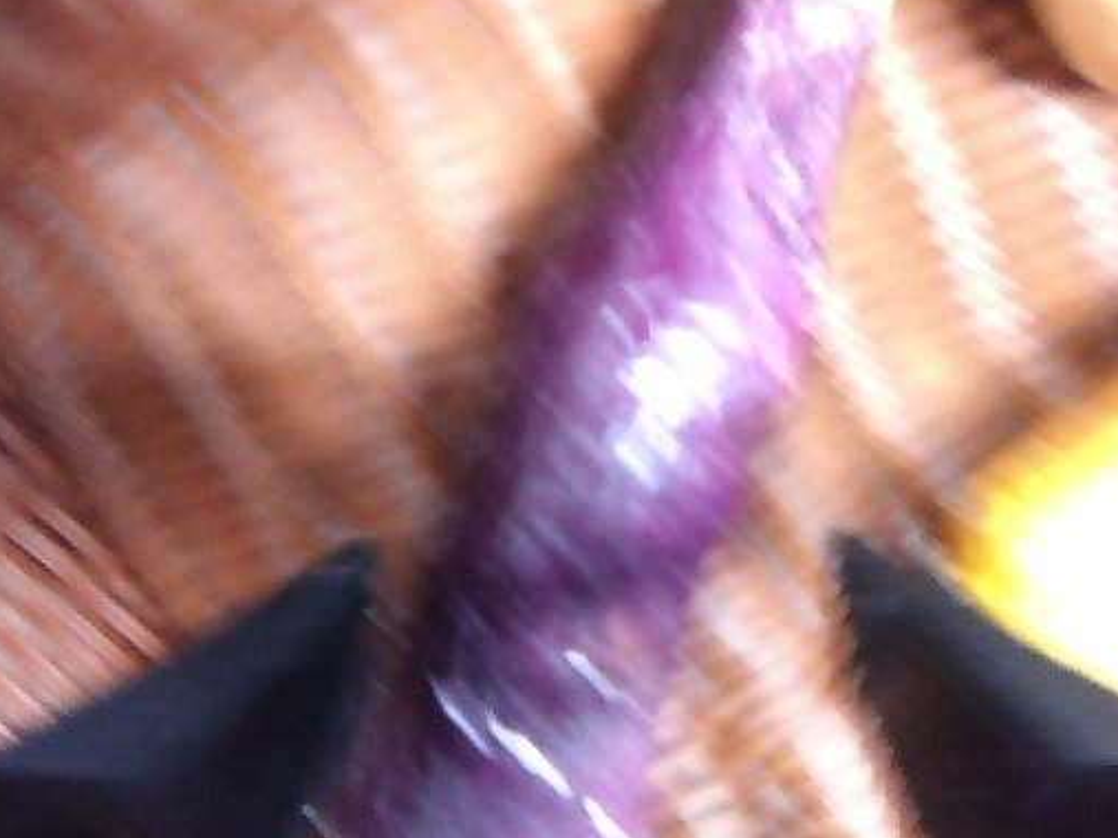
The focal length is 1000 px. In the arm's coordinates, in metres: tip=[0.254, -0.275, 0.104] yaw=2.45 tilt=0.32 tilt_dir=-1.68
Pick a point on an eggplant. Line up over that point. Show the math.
Eggplant: pixel (656, 387)
Spot straight below the gripper: (618, 544)
Gap right in the image ≈ 0.006 m
Gap up in the image ≈ 0.021 m
Image right, in the arm's axes = (cos(yaw), sin(yaw)) = (cos(2.45), sin(2.45)) = (-0.770, 0.638)
Image up, in the arm's axes = (-sin(yaw), cos(yaw)) = (-0.638, -0.770)
Move = gap right * image right + gap up * image up = 0.006 * (-0.770, 0.638) + 0.021 * (-0.638, -0.770) = (-0.018, -0.012) m
Goal = tip + move = (0.254, -0.275) + (-0.018, -0.012) = (0.236, -0.287) m
Distance to move = sqrt((-0.018)^2 + (-0.012)^2) = 0.022 m
Lined up to begin with (within 0.02 m)? 0.022 >= 0.02, so no
